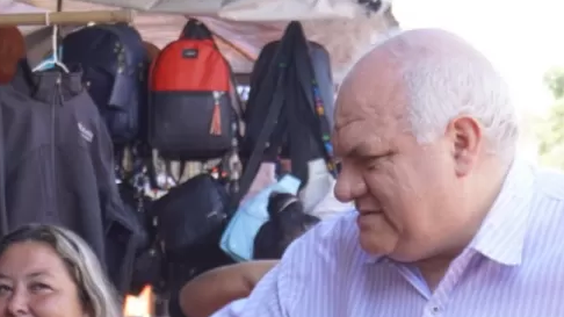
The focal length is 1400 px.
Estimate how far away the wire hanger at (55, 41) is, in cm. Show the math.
Edge pixels: (52, 24), (52, 68)
Real size ≈ 16.5 cm
Size in pixels = 68 - 24 = 44 px
Depth = focal length * real size / size in pixels = 1400 * 16.5 / 44 = 525.0 cm
